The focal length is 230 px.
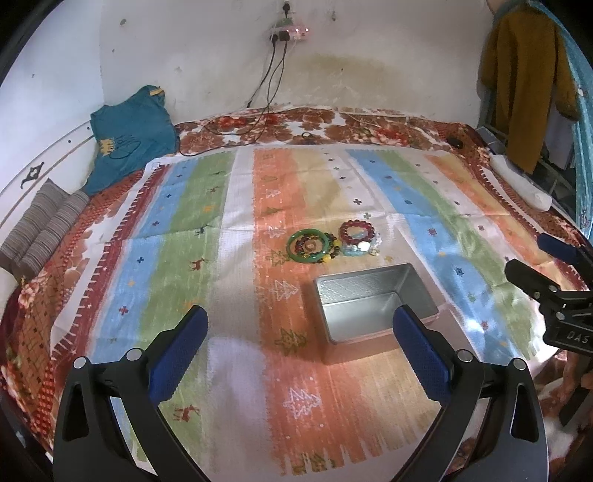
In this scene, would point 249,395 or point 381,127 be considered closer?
point 249,395

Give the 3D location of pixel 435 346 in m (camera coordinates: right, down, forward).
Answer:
(0.052, 0.039, 0.070)

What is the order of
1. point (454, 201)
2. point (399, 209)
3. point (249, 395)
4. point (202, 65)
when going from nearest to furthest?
1. point (249, 395)
2. point (399, 209)
3. point (454, 201)
4. point (202, 65)

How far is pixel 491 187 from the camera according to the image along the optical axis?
64.6cm

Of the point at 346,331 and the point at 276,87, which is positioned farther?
the point at 276,87

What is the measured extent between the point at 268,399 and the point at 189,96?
1.16 meters

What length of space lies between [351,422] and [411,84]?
129.2cm

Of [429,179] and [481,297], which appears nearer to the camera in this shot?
[481,297]

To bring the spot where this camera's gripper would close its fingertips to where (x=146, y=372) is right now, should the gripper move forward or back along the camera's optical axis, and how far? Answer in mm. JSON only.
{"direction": "back", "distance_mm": 75}

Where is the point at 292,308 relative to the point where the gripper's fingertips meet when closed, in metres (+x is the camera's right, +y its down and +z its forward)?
(-0.011, 0.053, 0.177)

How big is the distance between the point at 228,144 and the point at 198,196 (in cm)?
35.1

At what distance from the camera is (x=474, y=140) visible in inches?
32.78

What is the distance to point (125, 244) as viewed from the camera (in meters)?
0.38

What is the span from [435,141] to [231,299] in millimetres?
1056

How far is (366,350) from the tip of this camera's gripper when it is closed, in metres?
0.15

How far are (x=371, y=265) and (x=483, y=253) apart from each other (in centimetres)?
29.2

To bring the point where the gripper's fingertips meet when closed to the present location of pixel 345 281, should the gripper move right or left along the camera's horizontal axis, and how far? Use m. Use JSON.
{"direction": "right", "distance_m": 0.058}

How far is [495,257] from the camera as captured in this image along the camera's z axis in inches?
14.93

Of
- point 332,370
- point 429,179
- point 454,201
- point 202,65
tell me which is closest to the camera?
point 332,370

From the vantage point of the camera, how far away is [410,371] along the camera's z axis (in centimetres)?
23.2

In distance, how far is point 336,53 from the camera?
0.74 metres

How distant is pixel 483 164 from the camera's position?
778 millimetres

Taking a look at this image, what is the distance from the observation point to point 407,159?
715 millimetres

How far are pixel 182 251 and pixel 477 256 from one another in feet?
1.97

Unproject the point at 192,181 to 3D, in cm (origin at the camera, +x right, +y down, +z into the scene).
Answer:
(-29.5, -17.2, 55.8)

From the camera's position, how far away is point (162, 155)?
681 millimetres

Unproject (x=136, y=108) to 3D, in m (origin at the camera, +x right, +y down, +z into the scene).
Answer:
(-0.744, -0.620, 0.694)
